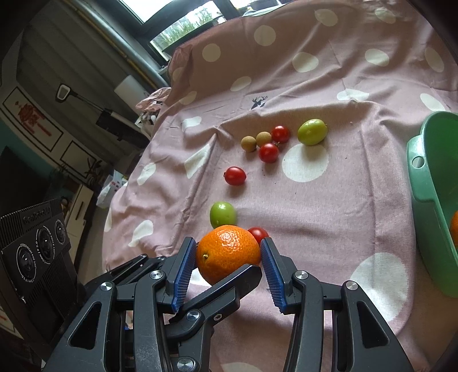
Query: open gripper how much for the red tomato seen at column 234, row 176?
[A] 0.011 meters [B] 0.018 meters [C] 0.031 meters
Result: C
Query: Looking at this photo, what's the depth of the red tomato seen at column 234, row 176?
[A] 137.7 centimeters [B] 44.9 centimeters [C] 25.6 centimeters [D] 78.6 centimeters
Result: C
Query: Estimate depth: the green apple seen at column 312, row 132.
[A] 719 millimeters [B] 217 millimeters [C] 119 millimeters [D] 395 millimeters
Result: B
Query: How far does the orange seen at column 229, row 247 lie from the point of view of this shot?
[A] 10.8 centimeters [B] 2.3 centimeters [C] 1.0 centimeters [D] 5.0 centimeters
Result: A
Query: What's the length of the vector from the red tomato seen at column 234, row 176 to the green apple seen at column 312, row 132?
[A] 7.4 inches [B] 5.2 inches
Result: B
